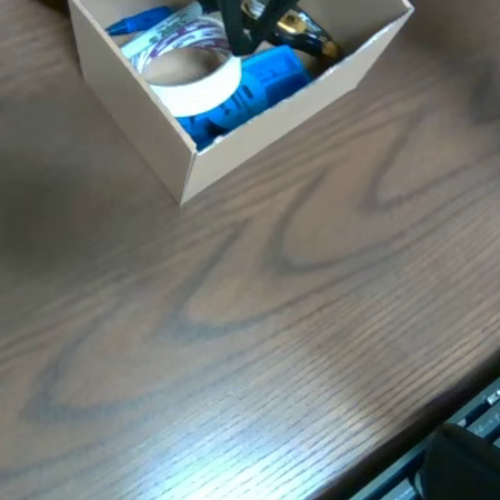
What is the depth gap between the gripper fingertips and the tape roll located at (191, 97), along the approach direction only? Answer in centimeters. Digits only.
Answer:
31
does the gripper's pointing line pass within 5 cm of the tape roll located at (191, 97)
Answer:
yep
